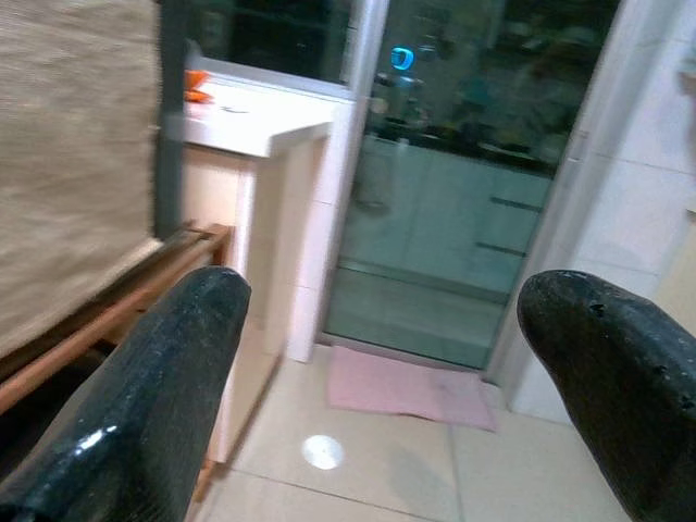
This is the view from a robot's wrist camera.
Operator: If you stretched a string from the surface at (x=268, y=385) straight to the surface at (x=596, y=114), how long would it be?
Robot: 43.5 inches
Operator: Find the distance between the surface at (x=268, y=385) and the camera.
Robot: 48.8 inches
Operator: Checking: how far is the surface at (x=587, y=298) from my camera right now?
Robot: 3.1 inches
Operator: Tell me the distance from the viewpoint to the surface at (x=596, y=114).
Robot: 42.6 inches
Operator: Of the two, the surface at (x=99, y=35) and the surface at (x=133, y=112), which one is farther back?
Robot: The surface at (x=133, y=112)
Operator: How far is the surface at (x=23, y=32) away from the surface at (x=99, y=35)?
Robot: 2.9 inches
